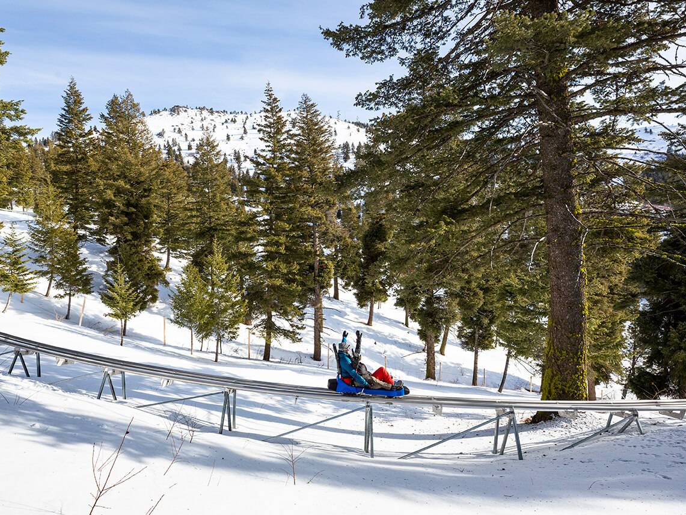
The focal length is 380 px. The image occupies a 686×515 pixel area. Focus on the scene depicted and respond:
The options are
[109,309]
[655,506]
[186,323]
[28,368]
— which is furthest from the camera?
[109,309]

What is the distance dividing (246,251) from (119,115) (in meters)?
22.9

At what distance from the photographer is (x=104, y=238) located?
31.5 meters

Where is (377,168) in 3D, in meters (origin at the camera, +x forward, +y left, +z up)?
(8.79, -0.80, 2.07)

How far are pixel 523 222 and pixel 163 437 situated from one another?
9330 millimetres

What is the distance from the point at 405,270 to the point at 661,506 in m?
6.59

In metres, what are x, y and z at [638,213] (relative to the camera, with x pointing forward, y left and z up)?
(7.77, -5.89, 0.88)

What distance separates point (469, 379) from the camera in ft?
107

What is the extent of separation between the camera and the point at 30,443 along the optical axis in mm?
4660

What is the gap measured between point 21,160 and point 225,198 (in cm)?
3400

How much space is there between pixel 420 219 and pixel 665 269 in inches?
410

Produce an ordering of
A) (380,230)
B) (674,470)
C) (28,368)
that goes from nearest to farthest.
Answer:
1. (674,470)
2. (28,368)
3. (380,230)

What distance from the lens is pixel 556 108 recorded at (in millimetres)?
8099

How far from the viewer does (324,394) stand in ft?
25.6

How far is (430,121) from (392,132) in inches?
33.6

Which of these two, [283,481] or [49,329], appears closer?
[283,481]

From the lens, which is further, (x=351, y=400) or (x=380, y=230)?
(x=380, y=230)

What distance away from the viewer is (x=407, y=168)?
9.08 metres

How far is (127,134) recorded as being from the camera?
117 ft

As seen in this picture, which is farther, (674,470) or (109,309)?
(109,309)

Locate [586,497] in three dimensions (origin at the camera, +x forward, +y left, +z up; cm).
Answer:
(483, -303, -300)

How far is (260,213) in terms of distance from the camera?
24180mm

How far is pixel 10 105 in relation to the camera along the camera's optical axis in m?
17.1
